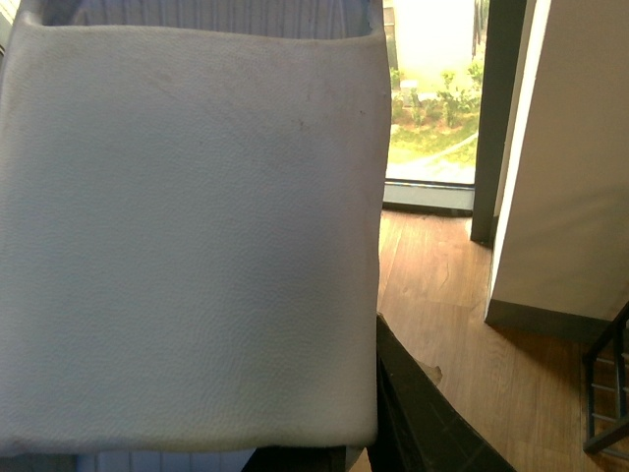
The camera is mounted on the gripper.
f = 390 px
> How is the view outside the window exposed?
Bright and overexposed
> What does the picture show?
A large pale grey, leather-like surface fills much of the view, with a wooden floor, a beige wall and a window onto a garden beyond it.
> Depth of the spot at <352, 424> from the viewer?
6.4 cm
> The point seen at <187, 236> and the spot at <143, 400>: distance?
2.6 cm
> Along the viewing direction, how far away is the point seen at <187, 236>?
6.3 cm
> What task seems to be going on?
Unclear from this view
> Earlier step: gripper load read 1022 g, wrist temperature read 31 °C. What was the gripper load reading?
1022 g
